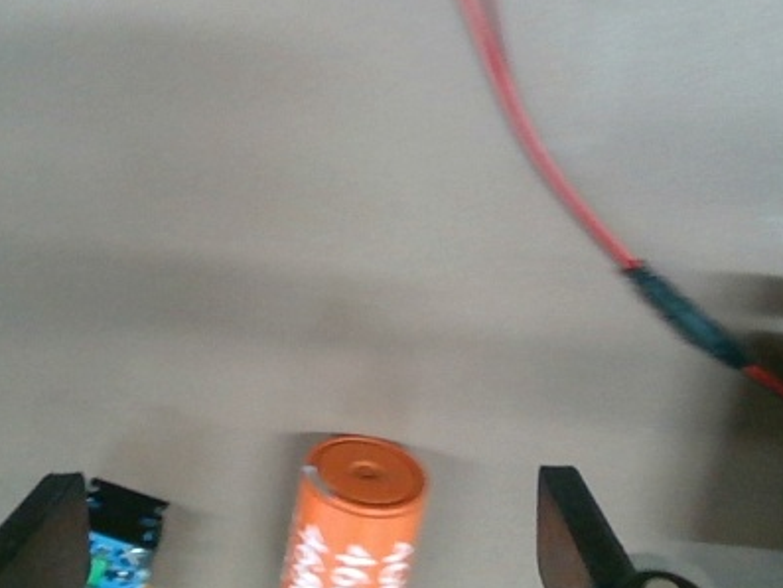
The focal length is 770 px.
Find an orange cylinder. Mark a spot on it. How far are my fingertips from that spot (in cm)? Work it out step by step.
Where the fingertips would meet: at (317, 487), depth ≈ 16.4 cm
Orange cylinder: at (361, 494), depth ≈ 26.6 cm
Forward = object depth − fingertip depth = 26.6 − 16.4 = 10.2 cm
Right of the fingertips ≈ 0.9 cm
Down from the fingertips ≈ 4.1 cm
Total distance = √(forward² + right² + down²) = √(10.2² + 0.9² + 4.1²) = 11.0 cm
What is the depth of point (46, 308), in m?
0.28
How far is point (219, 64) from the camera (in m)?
0.26
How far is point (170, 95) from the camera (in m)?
0.26
